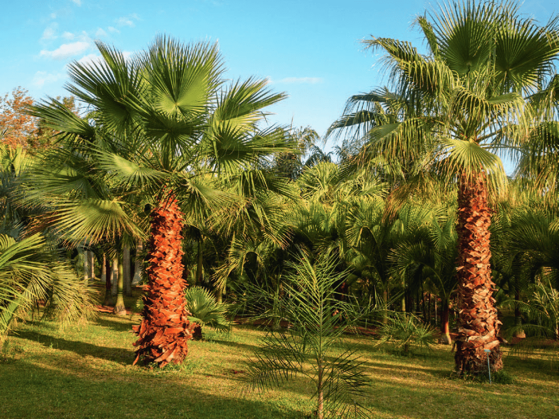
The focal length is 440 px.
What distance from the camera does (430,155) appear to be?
845 cm

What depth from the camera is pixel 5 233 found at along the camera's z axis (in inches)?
346

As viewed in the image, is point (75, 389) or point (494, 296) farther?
point (494, 296)

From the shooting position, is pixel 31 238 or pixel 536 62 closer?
pixel 31 238

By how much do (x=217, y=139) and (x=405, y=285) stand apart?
999 cm

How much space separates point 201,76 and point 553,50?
20.5 ft

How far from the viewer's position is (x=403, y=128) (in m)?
8.30

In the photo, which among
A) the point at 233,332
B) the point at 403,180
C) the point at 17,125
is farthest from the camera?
the point at 17,125

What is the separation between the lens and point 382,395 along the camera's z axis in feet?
24.2

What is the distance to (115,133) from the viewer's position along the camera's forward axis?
8.41 metres

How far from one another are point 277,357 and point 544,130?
649 centimetres

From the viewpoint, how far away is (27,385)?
680cm

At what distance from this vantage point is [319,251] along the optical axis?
1384 centimetres

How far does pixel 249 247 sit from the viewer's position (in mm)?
13750

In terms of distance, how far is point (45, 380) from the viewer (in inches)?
283

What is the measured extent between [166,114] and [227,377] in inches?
193

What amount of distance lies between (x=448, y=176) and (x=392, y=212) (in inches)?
139

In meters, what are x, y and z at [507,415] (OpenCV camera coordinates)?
(3.38, 3.05, 6.52)

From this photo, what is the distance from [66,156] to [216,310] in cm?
469

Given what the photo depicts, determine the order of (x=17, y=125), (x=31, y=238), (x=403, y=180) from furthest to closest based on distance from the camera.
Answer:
(x=17, y=125) > (x=403, y=180) > (x=31, y=238)

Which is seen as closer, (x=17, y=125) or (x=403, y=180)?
(x=403, y=180)

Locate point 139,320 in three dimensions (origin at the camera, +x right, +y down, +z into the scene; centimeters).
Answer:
(-499, 397, 1566)

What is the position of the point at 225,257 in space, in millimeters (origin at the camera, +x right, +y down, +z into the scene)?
(-1879, 1684, 15312)
